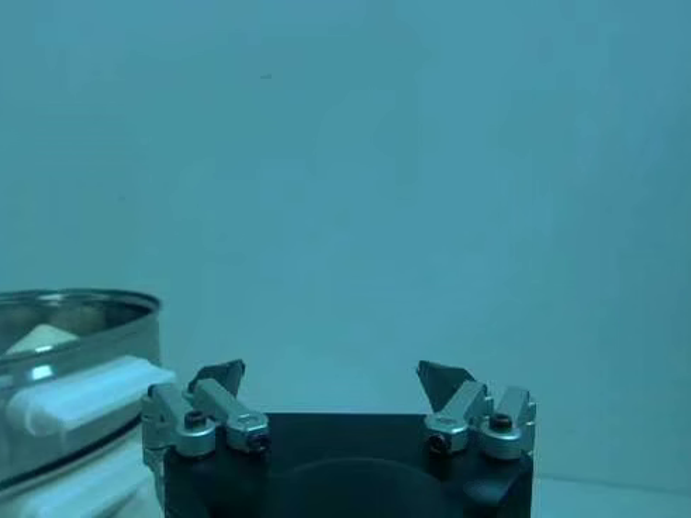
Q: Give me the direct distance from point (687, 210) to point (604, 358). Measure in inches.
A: 5.0 inches.
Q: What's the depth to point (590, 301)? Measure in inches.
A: 14.6 inches.
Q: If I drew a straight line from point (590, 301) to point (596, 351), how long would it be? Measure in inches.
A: 1.5 inches.
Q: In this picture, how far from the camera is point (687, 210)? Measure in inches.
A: 14.5 inches.
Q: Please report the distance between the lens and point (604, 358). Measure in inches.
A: 14.8 inches.
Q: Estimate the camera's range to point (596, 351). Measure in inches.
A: 14.7 inches.
